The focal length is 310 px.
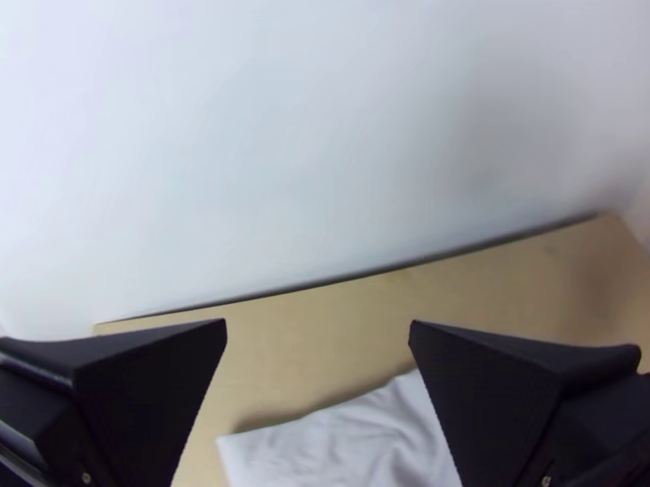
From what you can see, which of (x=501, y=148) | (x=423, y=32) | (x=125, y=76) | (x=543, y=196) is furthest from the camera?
(x=543, y=196)

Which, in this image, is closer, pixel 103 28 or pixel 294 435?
pixel 103 28

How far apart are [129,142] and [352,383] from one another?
40.2cm

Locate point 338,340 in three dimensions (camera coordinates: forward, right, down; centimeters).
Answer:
(43.1, 2.0, 13.8)

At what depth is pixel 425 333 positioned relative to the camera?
9.5cm

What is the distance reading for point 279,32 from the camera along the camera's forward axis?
0.771 ft

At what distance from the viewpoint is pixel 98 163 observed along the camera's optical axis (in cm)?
27.8

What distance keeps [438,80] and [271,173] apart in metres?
0.222

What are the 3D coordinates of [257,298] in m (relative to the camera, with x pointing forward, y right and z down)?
(0.526, -0.116, 0.094)

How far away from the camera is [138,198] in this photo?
32.8 cm

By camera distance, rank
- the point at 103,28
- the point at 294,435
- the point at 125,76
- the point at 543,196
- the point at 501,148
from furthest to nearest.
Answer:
1. the point at 543,196
2. the point at 501,148
3. the point at 294,435
4. the point at 125,76
5. the point at 103,28

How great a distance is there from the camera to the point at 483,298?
1.450ft

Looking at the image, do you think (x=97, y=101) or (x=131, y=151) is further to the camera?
(x=131, y=151)

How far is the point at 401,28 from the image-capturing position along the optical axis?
0.249 metres

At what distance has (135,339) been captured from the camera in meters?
0.060

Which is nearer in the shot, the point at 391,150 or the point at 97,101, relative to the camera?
the point at 97,101

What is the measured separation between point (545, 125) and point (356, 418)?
1.652 feet

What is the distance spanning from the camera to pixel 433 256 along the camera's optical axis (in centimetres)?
54.6

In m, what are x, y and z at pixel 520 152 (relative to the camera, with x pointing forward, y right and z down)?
(0.400, 0.303, -0.141)

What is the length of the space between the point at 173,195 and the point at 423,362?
339 millimetres

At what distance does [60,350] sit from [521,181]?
22.62 inches

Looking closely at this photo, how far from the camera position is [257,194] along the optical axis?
37.1cm

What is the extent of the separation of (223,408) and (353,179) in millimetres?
359
